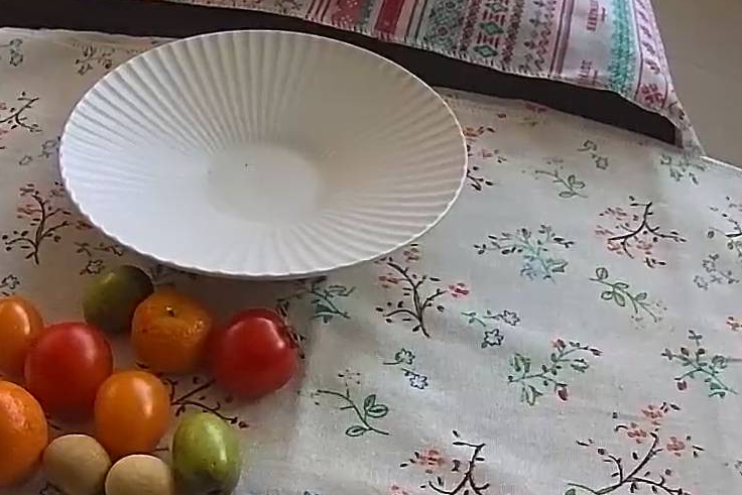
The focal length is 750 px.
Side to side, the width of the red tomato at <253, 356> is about 3.7 cm.
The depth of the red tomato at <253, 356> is 31.0 cm.
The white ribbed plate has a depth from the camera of 41.2 cm.
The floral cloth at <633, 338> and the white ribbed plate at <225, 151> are 25.0 cm apart.
